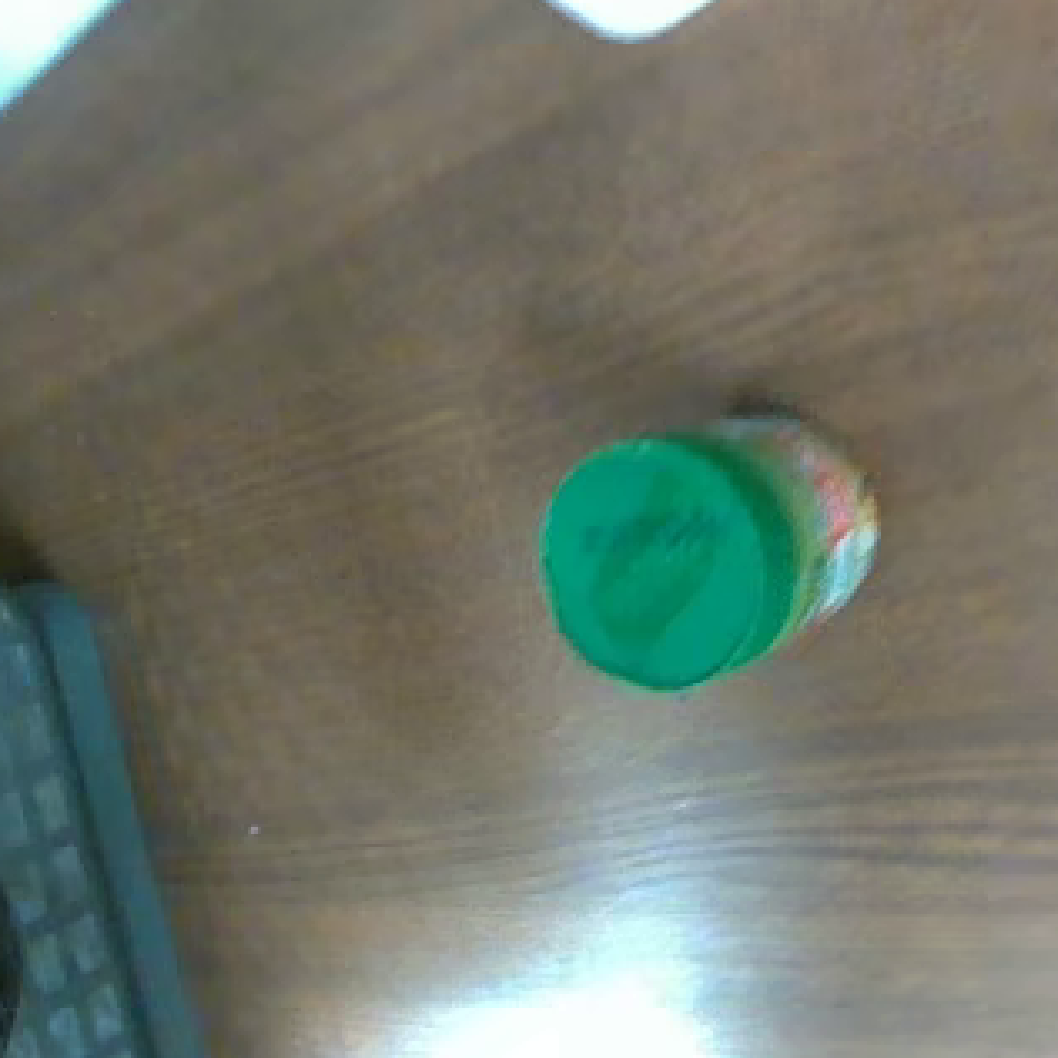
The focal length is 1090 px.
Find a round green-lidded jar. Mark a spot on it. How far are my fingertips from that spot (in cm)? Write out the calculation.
Where the fingertips would meet: pixel (547, 936), depth ≈ 9.5 cm
Round green-lidded jar: pixel (711, 523), depth ≈ 26.4 cm
Ahead = object depth - fingertip depth = 26.4 - 9.5 = 16.9 cm
Right of the fingertips ≈ 3.9 cm
Down from the fingertips ≈ -3.8 cm
Straight-line distance = √(ahead² + right² + down²) = √(16.9² + 3.9² + (-3.8)²) = 17.8 cm
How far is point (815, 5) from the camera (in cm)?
31.4
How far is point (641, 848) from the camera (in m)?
0.395
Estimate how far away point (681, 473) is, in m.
0.267
